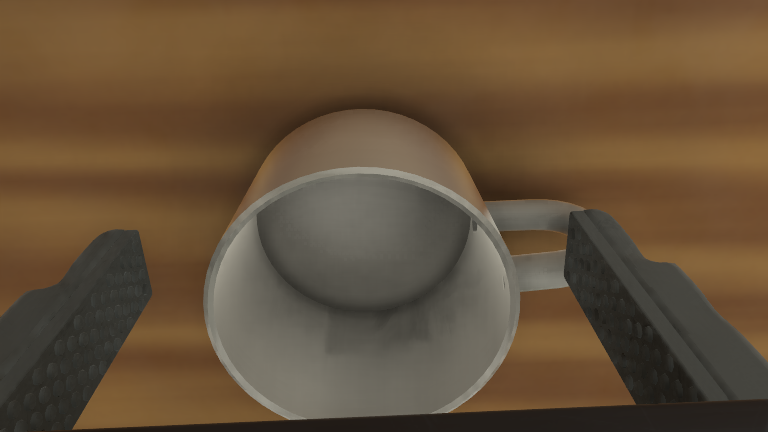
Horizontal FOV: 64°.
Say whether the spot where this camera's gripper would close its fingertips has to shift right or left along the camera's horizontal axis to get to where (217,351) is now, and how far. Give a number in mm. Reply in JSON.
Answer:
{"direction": "left", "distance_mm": 41}

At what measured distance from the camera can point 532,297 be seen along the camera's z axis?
255 millimetres

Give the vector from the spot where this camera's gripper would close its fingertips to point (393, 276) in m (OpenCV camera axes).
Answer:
(0.011, 0.014, 0.079)

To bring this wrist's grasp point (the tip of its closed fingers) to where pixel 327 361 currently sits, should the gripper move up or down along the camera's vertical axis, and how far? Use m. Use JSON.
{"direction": "down", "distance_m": 0.042}

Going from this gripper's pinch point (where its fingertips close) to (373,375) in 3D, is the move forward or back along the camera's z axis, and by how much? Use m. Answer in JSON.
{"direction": "forward", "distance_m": 0.052}

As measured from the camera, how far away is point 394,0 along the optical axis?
205mm

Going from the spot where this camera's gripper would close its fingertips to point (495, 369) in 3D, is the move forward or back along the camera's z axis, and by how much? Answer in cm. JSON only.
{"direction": "forward", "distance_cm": 2.1}

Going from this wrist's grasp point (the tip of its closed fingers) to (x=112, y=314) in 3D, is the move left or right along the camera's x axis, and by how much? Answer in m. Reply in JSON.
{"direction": "left", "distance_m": 0.054}

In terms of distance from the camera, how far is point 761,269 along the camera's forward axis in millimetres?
252

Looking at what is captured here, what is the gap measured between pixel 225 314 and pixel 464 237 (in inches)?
3.77

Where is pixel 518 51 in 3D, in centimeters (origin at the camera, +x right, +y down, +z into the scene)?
(4.6, -5.7, 21.3)

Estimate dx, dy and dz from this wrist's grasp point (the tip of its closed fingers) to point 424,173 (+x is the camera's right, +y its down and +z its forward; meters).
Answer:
(0.018, -0.021, -0.001)

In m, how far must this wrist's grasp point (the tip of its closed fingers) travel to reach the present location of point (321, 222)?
0.071

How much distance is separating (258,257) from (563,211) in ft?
0.362

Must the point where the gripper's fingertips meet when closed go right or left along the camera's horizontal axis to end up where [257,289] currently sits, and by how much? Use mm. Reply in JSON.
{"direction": "left", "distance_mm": 37}

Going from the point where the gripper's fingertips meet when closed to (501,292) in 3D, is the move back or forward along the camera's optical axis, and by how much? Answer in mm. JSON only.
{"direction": "forward", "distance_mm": 23}

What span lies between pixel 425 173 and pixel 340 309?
0.103 metres

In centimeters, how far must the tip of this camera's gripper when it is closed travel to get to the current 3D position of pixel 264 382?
5.9

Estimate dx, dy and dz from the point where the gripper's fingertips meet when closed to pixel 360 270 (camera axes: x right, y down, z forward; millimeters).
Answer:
(-2, 12, 78)

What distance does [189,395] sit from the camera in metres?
0.273
